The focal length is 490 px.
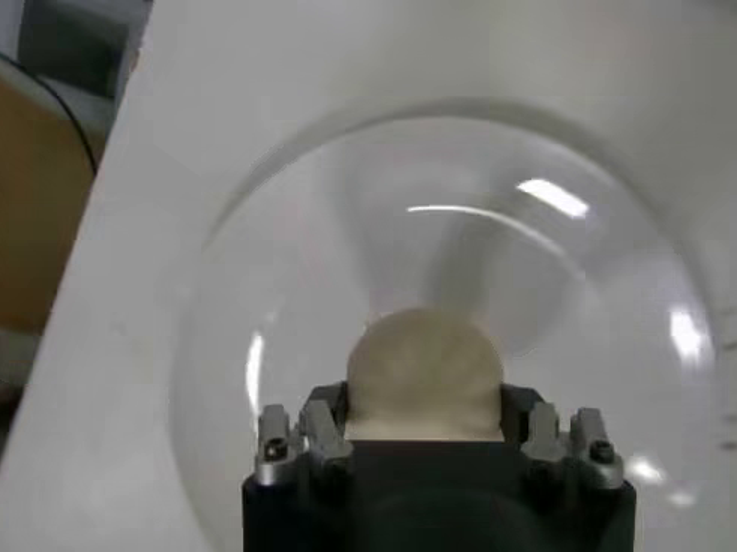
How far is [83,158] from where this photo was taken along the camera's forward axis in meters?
1.063

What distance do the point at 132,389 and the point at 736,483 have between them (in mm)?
393

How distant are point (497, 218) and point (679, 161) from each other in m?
0.118

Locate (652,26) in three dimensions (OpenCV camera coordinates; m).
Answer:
(0.170, -0.150, 0.282)

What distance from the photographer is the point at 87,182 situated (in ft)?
3.502

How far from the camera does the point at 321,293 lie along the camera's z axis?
302mm

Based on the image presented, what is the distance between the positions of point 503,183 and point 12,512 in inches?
14.51

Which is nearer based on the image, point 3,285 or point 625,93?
point 625,93

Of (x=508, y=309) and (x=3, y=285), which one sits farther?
(x=3, y=285)

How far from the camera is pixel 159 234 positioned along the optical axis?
307mm

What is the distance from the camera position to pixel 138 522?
0.321m

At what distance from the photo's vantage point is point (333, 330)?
11.98 inches

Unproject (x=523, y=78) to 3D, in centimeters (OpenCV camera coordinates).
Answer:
(9.3, -11.8, 28.9)

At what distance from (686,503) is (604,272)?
0.540 feet

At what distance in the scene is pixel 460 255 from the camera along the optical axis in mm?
296

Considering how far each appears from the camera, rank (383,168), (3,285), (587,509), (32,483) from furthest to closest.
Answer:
(3,285) → (32,483) → (383,168) → (587,509)

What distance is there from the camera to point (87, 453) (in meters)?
0.319

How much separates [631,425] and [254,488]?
0.837ft

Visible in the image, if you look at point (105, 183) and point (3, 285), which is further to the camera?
point (3, 285)

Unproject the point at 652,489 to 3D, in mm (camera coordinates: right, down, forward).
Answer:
(182, 137, 302)

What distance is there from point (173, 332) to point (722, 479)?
14.21 inches

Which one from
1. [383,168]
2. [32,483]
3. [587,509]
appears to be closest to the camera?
[587,509]

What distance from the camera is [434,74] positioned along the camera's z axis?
292 mm
